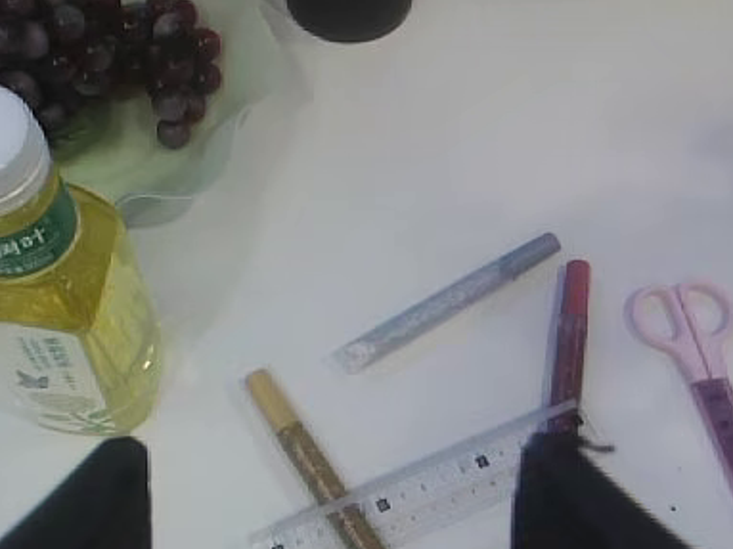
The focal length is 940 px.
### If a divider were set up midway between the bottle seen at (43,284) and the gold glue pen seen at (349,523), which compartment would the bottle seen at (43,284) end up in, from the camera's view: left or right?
Left.

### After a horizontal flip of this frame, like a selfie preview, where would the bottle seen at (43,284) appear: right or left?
Right.

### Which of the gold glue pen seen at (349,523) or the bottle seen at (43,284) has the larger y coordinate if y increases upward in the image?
The bottle.

